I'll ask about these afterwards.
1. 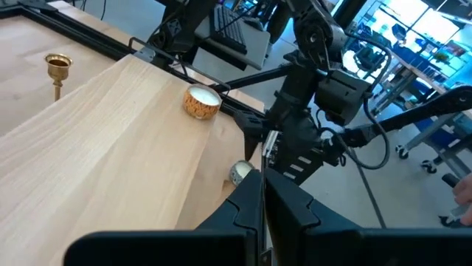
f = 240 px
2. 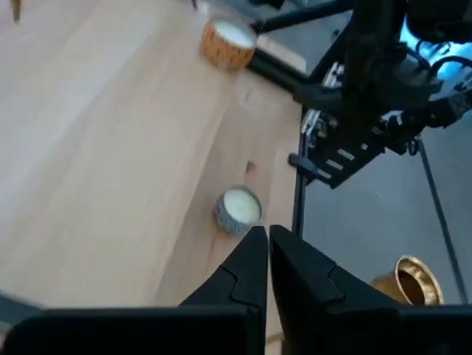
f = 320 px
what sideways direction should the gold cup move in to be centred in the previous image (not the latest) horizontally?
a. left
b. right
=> b. right
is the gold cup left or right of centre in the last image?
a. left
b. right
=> b. right
